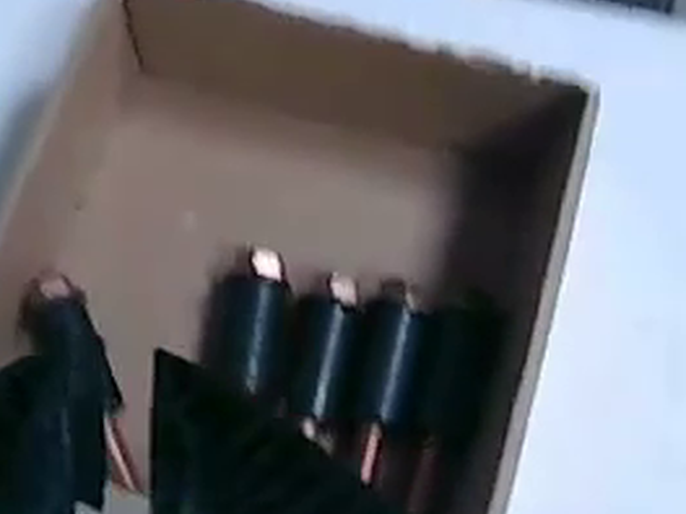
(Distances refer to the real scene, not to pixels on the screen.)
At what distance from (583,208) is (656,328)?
0.045 meters

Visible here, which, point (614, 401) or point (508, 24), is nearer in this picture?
point (614, 401)

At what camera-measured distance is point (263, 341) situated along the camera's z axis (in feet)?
1.147

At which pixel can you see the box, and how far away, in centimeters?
(180, 144), 39.5 centimeters

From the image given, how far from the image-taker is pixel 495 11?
1.404 feet

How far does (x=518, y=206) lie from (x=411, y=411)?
0.083 meters

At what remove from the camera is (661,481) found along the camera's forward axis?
0.358 metres

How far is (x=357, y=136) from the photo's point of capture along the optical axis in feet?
1.314

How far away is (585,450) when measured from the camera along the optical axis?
0.361 meters

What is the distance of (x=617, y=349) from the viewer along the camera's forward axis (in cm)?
37.5

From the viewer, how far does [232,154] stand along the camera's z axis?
1.295 feet

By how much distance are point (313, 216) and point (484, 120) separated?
0.205ft

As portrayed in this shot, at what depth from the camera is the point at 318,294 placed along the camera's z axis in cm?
35.6

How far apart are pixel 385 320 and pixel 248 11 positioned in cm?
10.6

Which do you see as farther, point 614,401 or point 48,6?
point 48,6

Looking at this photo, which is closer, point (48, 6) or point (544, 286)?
point (544, 286)

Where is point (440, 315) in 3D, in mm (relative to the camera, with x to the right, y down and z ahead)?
(28, 17, 355)

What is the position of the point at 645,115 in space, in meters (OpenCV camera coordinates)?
(0.101, -0.048, 0.412)
